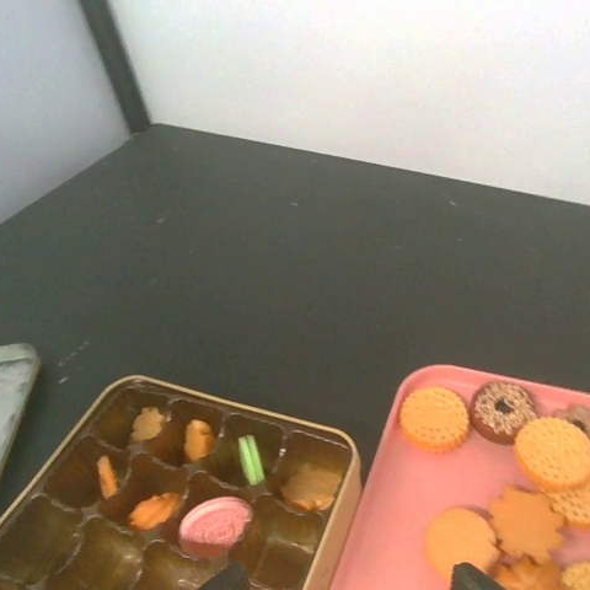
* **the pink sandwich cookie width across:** 39 millimetres
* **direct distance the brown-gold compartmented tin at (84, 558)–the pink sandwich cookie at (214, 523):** 75 millimetres
